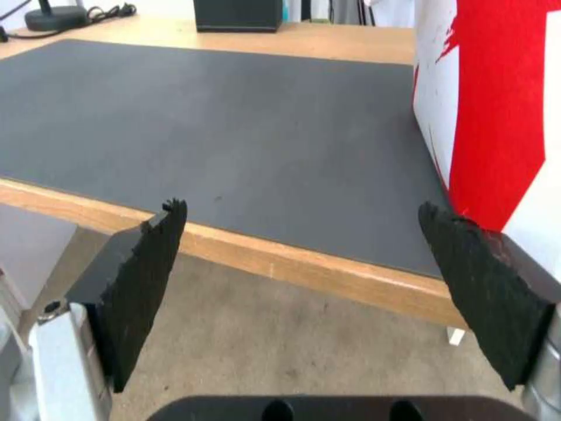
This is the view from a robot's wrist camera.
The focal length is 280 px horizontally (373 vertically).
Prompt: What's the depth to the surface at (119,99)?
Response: It's 45.2 centimeters away.

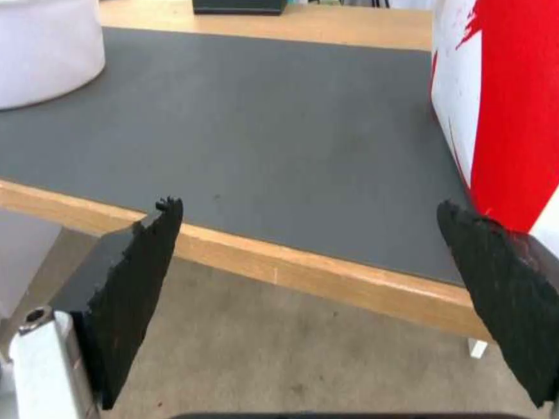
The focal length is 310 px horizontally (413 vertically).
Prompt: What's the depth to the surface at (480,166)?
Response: It's 22.2 centimeters away.

